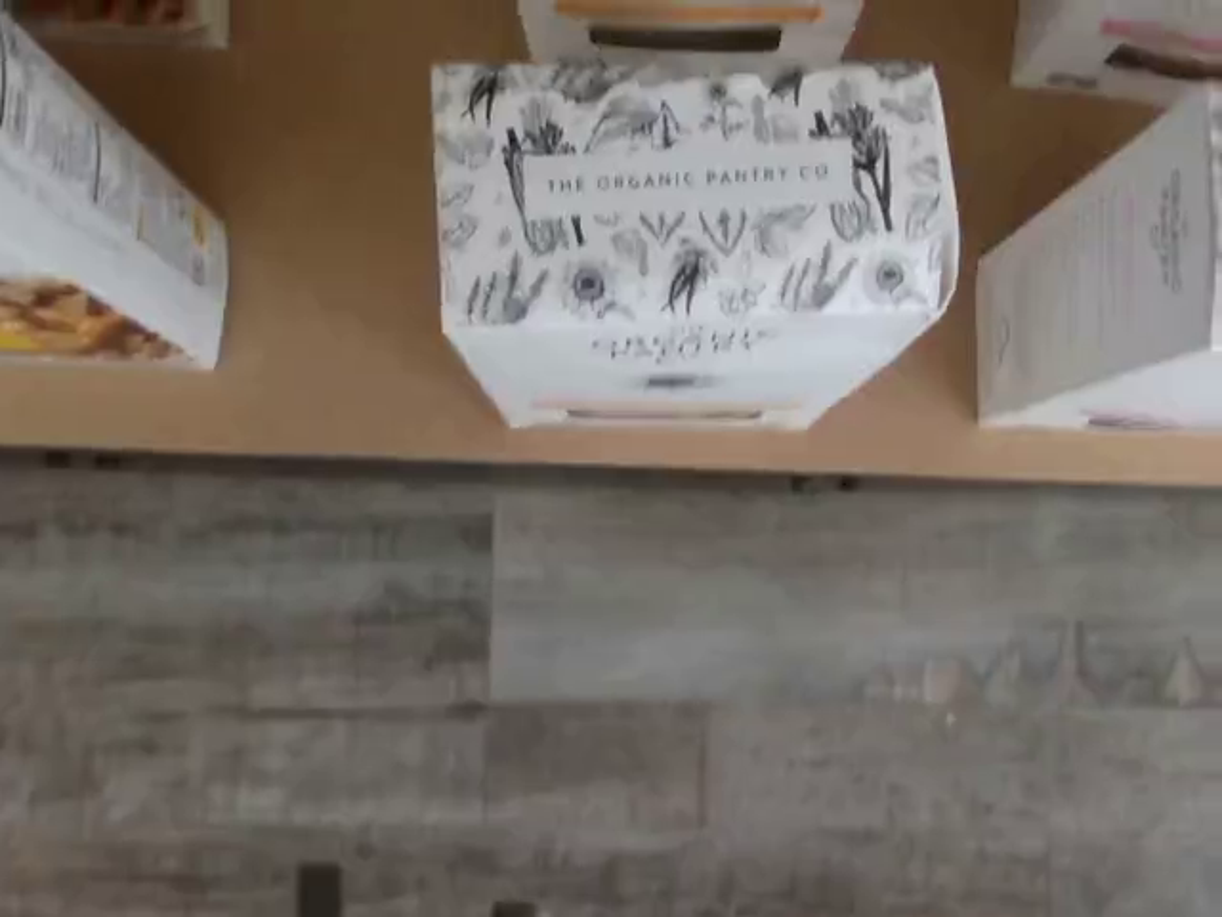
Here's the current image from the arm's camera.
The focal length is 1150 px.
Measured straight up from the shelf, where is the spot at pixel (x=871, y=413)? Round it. Its height is 0 cm.
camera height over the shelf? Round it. The camera is at 45 cm.
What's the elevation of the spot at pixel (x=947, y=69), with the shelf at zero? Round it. It's 0 cm up.
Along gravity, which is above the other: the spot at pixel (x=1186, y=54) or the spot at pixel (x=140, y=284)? It's the spot at pixel (x=140, y=284).
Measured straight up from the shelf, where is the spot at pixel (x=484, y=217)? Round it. It's 18 cm up.
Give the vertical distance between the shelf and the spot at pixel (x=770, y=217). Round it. Its height is 19 cm.
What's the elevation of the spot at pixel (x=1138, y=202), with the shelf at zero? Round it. Its height is 15 cm.
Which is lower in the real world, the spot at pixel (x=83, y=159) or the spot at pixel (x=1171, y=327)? The spot at pixel (x=83, y=159) is lower.
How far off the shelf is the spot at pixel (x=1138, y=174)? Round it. Its height is 15 cm.
